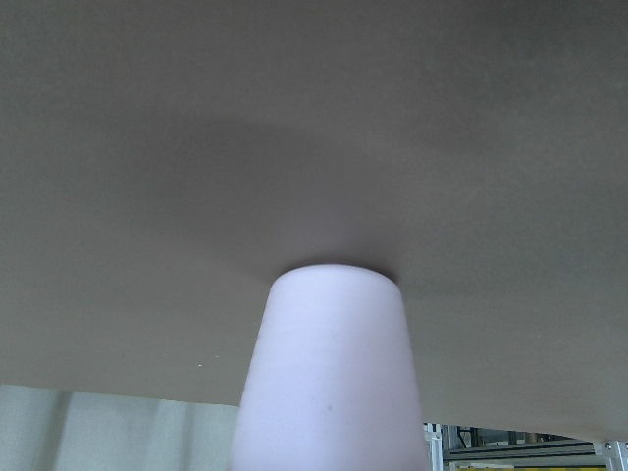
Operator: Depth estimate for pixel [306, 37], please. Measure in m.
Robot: 0.089
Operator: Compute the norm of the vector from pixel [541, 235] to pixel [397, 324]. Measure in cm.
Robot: 6.0
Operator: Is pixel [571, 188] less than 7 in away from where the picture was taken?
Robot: Yes
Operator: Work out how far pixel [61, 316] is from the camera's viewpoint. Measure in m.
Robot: 0.272
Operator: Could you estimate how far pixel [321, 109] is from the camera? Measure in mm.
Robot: 107
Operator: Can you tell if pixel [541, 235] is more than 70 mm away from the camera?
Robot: Yes
